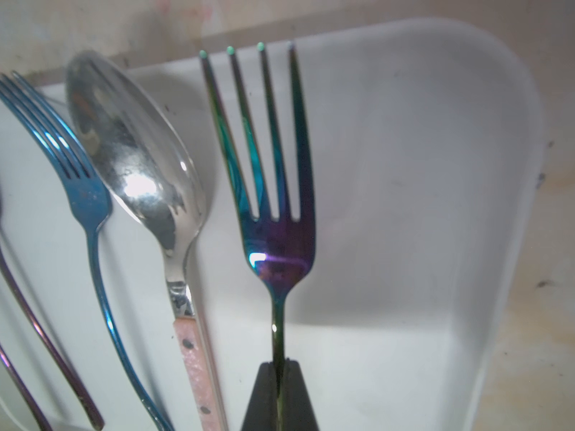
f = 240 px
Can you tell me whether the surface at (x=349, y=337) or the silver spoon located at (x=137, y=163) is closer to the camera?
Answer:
It looks like the silver spoon located at (x=137, y=163) is nearer.
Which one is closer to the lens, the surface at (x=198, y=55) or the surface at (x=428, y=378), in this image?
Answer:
Closer: the surface at (x=198, y=55)
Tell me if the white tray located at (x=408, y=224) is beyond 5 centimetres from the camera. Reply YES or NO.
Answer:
YES
